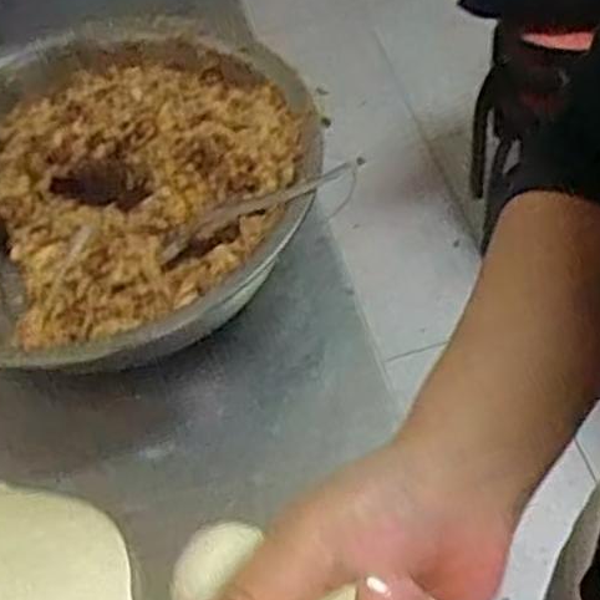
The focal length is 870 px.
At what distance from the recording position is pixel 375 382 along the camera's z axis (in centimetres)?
65.6

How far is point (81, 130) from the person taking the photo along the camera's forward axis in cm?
74.7

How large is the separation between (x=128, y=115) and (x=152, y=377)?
8.61 inches

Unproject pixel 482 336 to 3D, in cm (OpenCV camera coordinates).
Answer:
(7.2, 1.5, 34.0)

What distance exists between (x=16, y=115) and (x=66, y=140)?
0.280ft

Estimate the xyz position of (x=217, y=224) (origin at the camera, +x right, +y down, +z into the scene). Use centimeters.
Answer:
(-6.1, -5.6, 66.7)

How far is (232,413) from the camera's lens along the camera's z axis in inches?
25.84

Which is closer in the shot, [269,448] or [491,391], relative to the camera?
[491,391]

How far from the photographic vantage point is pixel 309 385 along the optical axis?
26.04 inches

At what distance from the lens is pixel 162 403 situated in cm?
68.6

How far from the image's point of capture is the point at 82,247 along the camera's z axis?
2.358 feet

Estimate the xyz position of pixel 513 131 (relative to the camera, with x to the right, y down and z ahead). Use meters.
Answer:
(0.400, -0.315, 1.619)

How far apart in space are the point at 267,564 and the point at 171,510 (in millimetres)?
374

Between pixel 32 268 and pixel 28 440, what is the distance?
0.501ft

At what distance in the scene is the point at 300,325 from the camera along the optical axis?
27.62 inches

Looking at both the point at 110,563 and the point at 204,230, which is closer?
the point at 110,563

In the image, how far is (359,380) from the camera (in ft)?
2.16

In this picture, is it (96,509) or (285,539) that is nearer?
(285,539)

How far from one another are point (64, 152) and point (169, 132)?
4.00 inches

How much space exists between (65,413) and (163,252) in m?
0.15

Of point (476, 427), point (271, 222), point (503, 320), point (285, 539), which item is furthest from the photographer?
point (271, 222)

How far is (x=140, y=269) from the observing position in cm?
67.5

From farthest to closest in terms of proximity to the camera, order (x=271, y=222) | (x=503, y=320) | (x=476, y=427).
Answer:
(x=271, y=222), (x=503, y=320), (x=476, y=427)
